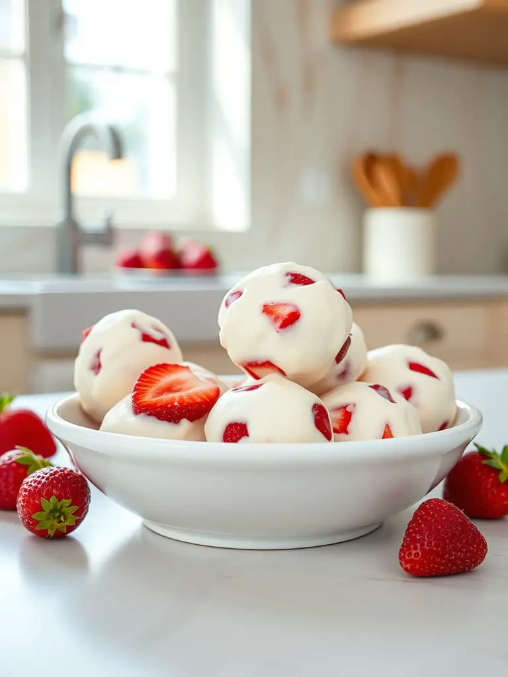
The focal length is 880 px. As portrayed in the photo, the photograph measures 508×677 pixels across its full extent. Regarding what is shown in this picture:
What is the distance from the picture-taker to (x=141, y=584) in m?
0.45

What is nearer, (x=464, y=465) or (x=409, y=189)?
(x=464, y=465)

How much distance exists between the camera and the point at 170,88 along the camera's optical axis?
8.67 ft

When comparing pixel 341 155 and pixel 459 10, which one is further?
pixel 341 155

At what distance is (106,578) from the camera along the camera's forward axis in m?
0.46

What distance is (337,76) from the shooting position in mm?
2656

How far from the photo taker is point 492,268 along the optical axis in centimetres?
307

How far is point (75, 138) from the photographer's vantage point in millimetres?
2186

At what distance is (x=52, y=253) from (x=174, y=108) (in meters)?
0.62

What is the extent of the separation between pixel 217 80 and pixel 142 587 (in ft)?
7.74

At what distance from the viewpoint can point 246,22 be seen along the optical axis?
2506mm

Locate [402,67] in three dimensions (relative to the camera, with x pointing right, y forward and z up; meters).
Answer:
(0.47, 2.77, 0.85)

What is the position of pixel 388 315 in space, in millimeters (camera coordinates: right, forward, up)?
(321, 2098, 54)

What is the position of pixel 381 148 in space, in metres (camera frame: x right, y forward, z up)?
(0.40, 2.76, 0.60)

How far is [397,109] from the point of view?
279 centimetres

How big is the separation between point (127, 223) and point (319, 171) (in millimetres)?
604

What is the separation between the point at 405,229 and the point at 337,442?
217 cm

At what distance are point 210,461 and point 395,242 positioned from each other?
2.21 metres

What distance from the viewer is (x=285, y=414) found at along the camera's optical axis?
1.60 feet

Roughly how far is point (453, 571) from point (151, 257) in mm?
1737

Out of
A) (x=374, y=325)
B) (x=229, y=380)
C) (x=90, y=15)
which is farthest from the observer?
(x=90, y=15)

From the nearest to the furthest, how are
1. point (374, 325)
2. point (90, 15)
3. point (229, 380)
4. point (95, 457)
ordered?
point (95, 457), point (229, 380), point (374, 325), point (90, 15)

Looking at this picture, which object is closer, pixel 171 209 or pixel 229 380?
pixel 229 380
